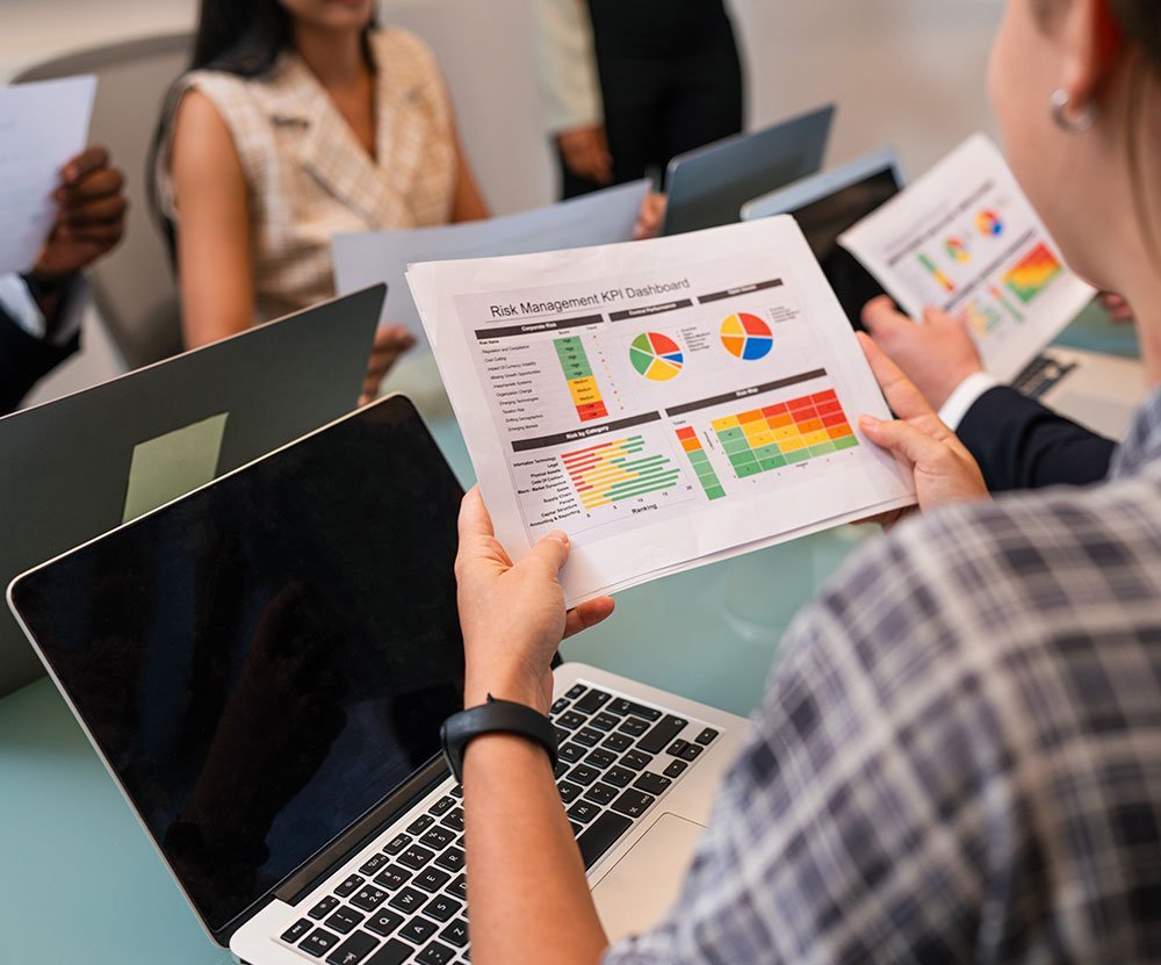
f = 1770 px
depth at the white document at pixel column 658, row 398 - 1.06 meters
the laptop screen at pixel column 268, row 648 distance from lens - 0.99 meters
the laptop screen at pixel column 268, row 648 width (real) - 0.28 meters
width across the white document at pixel column 658, row 398 - 0.29 meters
required jaw opening for the smartwatch - 0.06 meters
